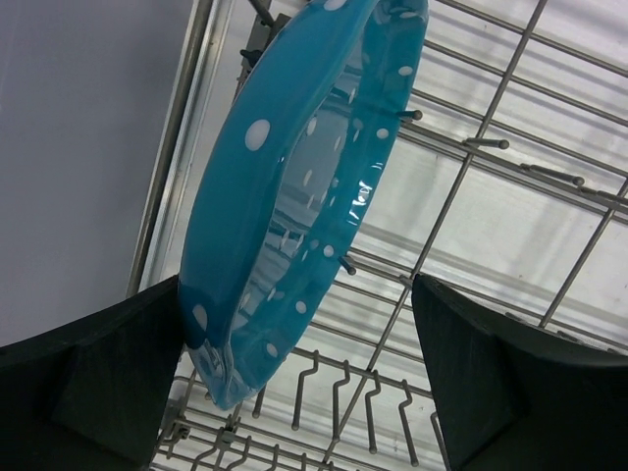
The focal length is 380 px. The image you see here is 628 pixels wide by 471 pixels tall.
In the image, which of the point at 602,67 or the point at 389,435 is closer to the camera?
the point at 602,67

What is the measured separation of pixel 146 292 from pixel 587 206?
0.313 m

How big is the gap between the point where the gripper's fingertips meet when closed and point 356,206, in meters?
0.118

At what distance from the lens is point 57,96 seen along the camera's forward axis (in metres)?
0.290

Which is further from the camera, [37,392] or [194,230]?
[194,230]

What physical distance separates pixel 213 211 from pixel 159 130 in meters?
0.236

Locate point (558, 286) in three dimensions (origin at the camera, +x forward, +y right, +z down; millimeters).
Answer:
(309, 197, 37)

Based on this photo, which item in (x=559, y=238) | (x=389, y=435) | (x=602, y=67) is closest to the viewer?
(x=602, y=67)

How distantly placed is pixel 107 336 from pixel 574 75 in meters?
0.316

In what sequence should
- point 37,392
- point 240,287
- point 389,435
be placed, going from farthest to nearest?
point 389,435
point 240,287
point 37,392

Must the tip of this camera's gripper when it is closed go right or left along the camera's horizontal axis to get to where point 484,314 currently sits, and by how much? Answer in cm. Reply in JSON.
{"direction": "right", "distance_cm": 5.0}

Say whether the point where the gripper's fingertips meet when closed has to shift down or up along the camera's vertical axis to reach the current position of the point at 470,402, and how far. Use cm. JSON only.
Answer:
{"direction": "down", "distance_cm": 2.3}

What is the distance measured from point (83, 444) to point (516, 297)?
1.043ft

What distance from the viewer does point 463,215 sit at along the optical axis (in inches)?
11.67

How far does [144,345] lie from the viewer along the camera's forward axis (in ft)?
0.349

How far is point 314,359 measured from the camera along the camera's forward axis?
33.0cm

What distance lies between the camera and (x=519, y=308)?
0.315 m

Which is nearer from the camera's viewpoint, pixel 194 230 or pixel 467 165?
pixel 194 230

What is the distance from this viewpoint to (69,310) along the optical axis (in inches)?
13.64

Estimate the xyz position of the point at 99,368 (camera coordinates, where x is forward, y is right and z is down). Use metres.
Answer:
(0.084, -0.048, 0.029)

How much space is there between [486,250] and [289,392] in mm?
213

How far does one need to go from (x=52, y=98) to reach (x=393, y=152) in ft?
0.864

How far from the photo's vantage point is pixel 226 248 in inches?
3.59

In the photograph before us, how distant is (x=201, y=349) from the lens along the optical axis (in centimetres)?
10.7

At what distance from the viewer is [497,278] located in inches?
12.22

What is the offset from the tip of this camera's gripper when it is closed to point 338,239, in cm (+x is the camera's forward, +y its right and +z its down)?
(10.9, 2.0, -1.6)

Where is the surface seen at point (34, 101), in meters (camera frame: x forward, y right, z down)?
(0.292, -0.217, -0.107)
